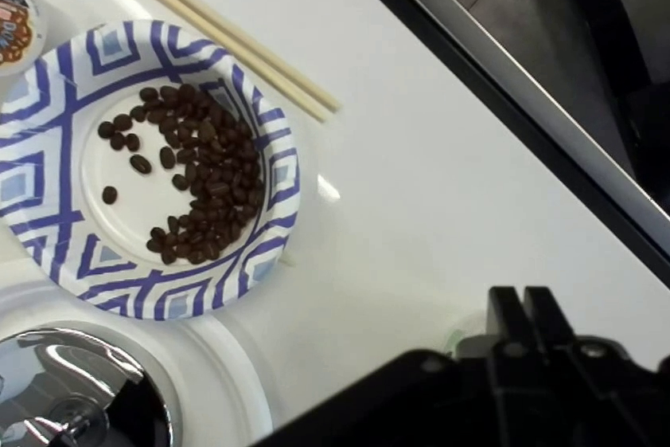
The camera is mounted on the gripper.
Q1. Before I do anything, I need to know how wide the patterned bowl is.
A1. Close to 0.149 m.

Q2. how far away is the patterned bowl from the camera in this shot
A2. I'd estimate 0.320 m.

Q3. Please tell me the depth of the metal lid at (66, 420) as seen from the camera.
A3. It's roughly 0.345 m from the lens.

